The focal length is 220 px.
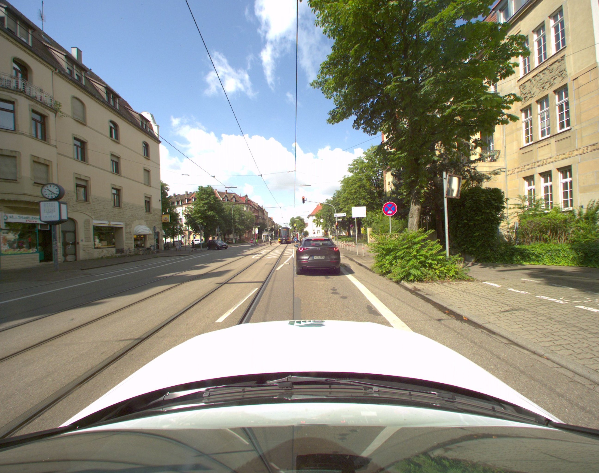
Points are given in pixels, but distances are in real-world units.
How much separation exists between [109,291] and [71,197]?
58.6 ft

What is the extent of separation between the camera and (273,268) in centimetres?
1104

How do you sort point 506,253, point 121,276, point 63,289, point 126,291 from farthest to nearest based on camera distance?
point 121,276
point 506,253
point 63,289
point 126,291

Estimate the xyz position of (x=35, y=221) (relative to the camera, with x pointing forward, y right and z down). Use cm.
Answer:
(1560, -1866, -95)

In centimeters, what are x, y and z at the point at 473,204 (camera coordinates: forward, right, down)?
(914, 692, -124)

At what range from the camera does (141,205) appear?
27085 mm

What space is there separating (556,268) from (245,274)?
11061 mm

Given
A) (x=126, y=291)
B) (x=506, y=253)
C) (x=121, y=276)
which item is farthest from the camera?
(x=121, y=276)

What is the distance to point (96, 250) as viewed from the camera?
811 inches

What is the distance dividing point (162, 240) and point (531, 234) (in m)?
36.8

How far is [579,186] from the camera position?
1081 cm

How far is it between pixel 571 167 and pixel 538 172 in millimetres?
1567

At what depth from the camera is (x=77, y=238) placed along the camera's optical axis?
1892 cm

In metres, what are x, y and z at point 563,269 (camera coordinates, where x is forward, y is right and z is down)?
(7.20, 8.36, 1.10)

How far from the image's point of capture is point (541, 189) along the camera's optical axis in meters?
12.6

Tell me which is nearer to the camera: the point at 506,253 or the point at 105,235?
the point at 506,253

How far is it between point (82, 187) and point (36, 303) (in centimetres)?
2169

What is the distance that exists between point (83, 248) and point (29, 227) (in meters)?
3.81

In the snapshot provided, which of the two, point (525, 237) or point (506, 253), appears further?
point (525, 237)

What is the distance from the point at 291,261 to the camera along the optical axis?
45.5ft

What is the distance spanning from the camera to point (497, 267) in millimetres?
8260

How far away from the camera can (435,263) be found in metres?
7.43

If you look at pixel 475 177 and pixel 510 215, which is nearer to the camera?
pixel 475 177
